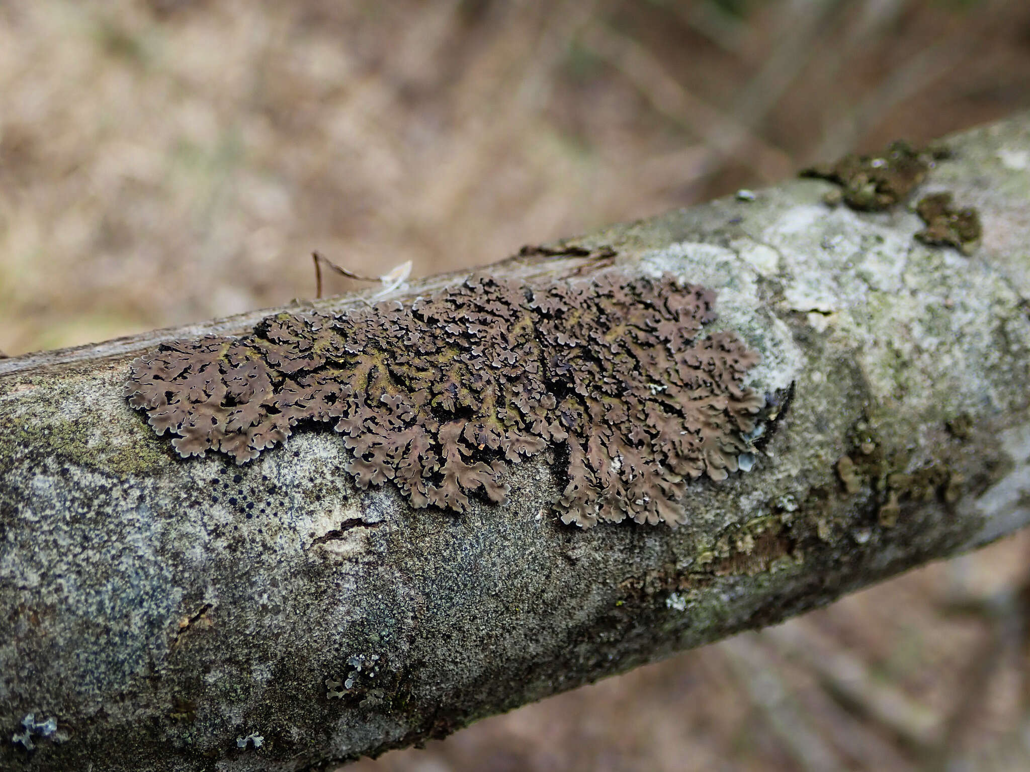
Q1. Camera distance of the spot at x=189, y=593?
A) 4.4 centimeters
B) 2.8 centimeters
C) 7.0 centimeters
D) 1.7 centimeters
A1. C)

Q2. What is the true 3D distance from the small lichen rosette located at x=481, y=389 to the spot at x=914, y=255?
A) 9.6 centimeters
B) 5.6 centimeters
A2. B)

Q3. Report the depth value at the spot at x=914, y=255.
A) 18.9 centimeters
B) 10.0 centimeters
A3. B)

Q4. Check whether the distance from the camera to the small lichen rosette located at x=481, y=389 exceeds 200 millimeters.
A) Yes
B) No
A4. B)

